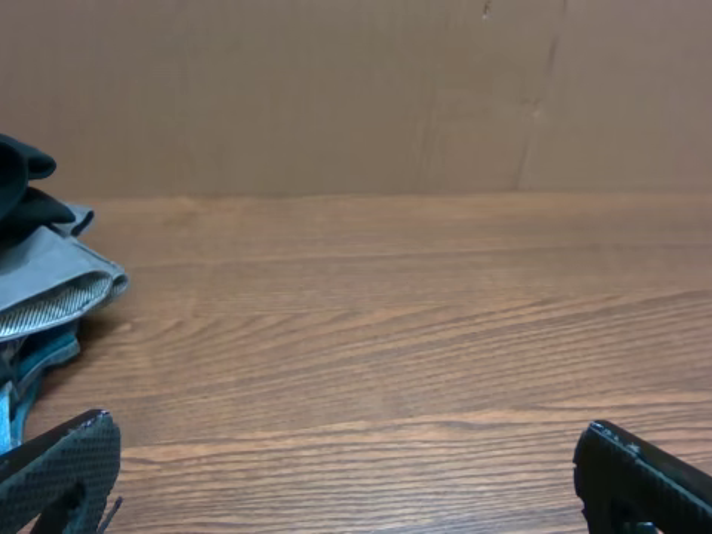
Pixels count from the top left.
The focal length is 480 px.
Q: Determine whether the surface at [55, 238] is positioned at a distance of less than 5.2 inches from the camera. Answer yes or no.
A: No
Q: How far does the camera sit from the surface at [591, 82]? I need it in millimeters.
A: 610 millimeters
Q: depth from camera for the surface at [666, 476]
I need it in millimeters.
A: 71 millimeters
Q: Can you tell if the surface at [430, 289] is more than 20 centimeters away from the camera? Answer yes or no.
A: Yes
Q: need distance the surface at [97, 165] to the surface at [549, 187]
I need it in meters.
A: 0.588 meters
